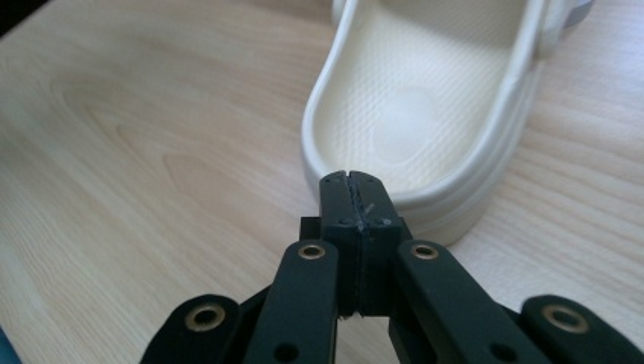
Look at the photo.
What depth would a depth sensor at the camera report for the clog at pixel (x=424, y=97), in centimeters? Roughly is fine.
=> ~17 cm.
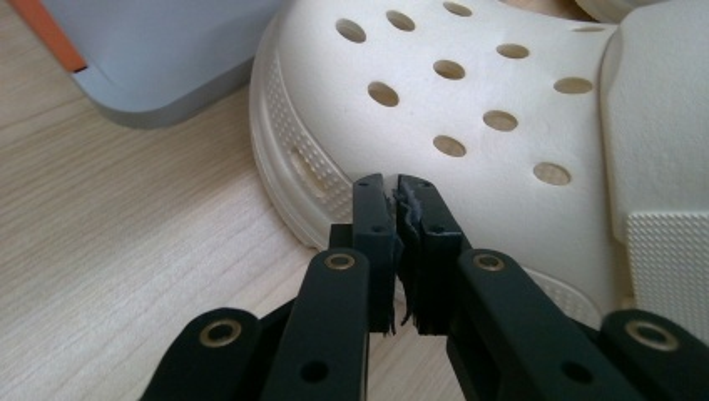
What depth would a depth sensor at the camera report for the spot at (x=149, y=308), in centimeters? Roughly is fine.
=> ~13 cm.
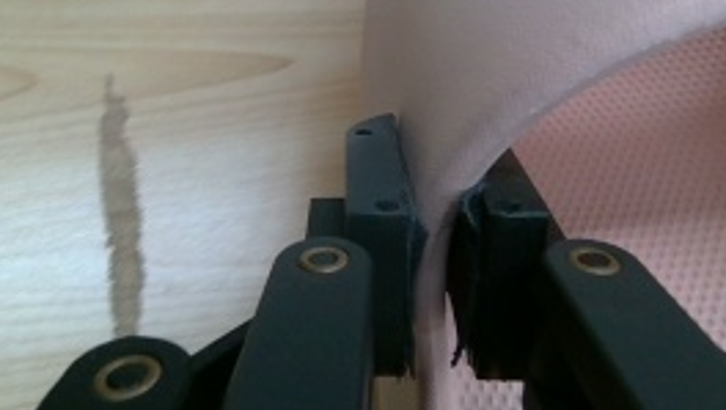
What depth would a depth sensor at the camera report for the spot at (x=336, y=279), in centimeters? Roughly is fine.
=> ~7 cm.
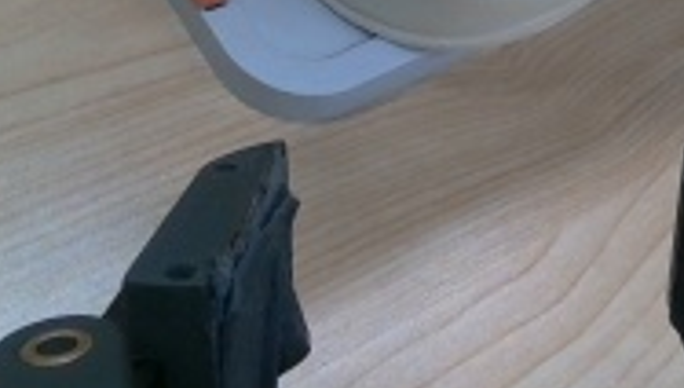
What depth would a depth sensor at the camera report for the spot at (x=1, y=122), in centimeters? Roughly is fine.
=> ~17 cm.
